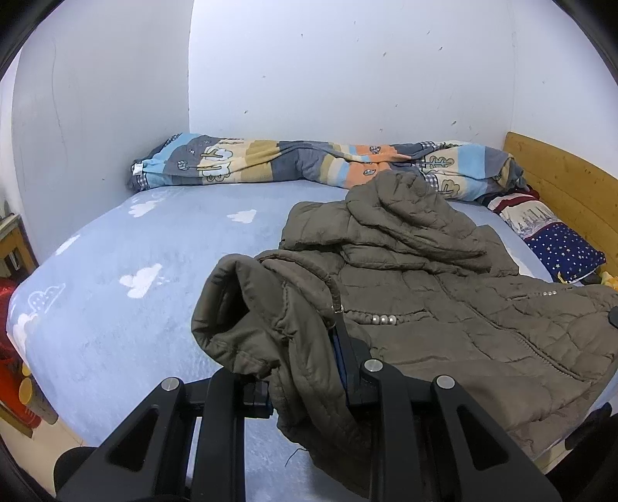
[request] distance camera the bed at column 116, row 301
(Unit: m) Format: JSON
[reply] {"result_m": 0.306}
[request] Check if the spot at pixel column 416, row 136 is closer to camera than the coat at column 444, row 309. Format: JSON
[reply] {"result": false}
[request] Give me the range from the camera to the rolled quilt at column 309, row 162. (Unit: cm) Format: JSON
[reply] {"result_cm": 78.8}
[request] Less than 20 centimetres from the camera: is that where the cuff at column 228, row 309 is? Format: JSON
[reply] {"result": true}
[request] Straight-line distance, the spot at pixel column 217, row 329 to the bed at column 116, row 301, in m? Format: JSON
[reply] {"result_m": 0.371}
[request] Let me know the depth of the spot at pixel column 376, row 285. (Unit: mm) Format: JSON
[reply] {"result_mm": 330}
